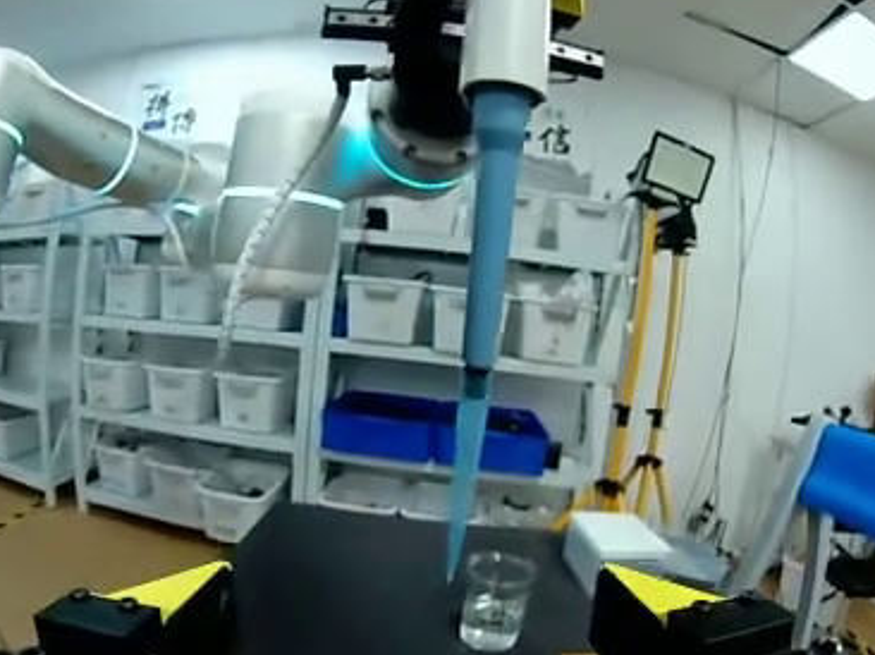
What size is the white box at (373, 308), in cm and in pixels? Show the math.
True span ~ 25.2 cm
Edges: (348, 307), (417, 312)
Apparent span = sqrt((417 - 348)**2 + (312 - 307)**2) = 69 px
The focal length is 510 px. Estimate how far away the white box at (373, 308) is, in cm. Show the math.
Distance = focal length * true span / apparent span = 510 * 25.2 / 69 = 186.3 cm
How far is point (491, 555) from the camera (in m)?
0.470
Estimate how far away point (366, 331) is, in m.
1.834
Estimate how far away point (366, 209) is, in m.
2.042
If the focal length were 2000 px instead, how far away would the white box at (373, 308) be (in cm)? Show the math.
Distance = focal length * true span / apparent span = 2000 * 25.2 / 69 = 730.4 cm
